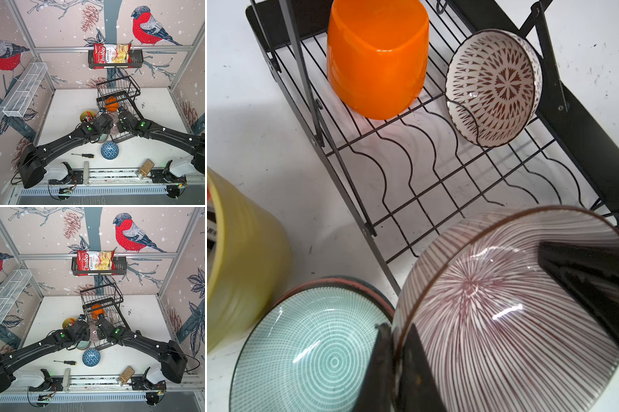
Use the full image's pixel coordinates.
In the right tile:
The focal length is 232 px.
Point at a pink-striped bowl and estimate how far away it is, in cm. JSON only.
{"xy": [495, 321], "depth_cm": 13.9}
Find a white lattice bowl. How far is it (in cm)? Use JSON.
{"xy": [492, 85], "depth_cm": 27.7}
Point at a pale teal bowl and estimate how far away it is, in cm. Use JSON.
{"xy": [313, 356], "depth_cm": 19.1}
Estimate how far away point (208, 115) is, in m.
0.28
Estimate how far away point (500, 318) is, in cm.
13.9
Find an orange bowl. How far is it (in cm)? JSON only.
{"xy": [377, 57], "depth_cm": 22.3}
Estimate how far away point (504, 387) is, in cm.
12.7
